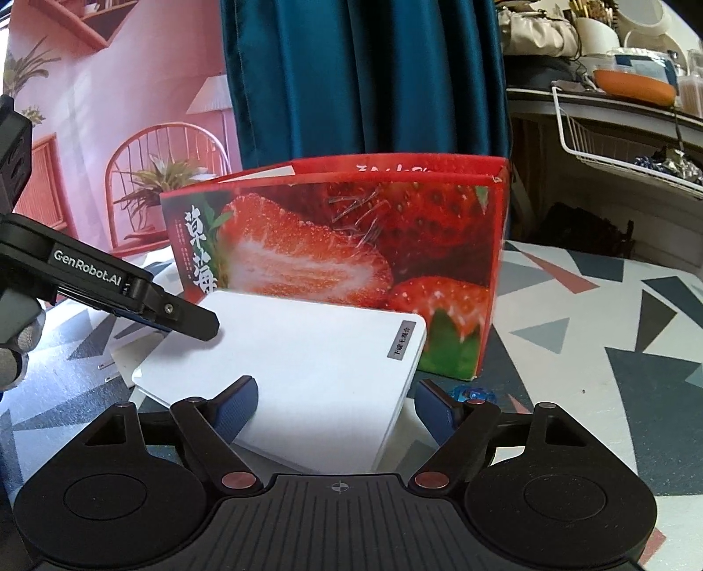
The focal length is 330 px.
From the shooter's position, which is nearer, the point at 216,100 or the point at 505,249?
the point at 505,249

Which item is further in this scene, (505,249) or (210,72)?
(210,72)

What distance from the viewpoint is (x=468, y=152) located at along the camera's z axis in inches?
18.13

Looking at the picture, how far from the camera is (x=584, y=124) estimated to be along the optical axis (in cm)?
37.8

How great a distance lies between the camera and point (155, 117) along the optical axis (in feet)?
2.424

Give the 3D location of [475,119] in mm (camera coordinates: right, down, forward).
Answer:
(219, -298, 426)

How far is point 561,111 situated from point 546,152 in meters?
0.479

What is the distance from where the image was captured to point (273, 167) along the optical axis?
0.413 m

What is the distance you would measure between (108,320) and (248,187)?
0.261 m

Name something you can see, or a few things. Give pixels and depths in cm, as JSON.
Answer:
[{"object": "strawberry box", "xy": [351, 246], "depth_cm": 19.6}, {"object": "flat white case", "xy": [302, 365], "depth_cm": 15.1}]

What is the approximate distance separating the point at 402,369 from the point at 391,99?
18.50 inches

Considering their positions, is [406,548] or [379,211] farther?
[379,211]

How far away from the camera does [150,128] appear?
74.7 cm

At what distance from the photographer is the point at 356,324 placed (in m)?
0.164

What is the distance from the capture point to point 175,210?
0.892 feet

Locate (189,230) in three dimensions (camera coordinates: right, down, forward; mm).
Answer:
(-135, -70, 273)

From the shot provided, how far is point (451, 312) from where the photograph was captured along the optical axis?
18.3 centimetres

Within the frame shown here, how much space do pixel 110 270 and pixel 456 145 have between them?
0.491 meters
